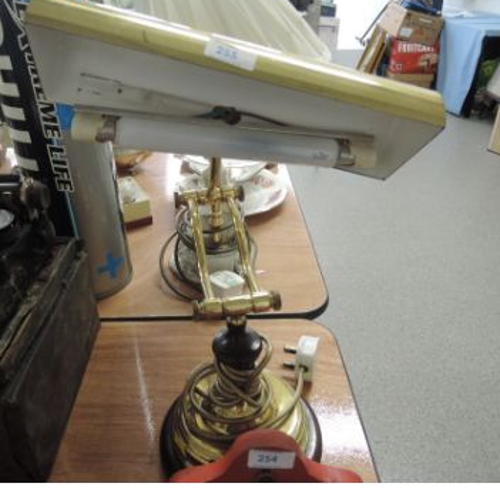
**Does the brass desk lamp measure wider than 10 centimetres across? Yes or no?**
yes

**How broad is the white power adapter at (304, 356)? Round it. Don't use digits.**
five centimetres

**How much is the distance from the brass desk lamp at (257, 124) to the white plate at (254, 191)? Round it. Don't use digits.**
fifty centimetres

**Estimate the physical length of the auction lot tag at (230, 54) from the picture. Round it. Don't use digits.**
four centimetres

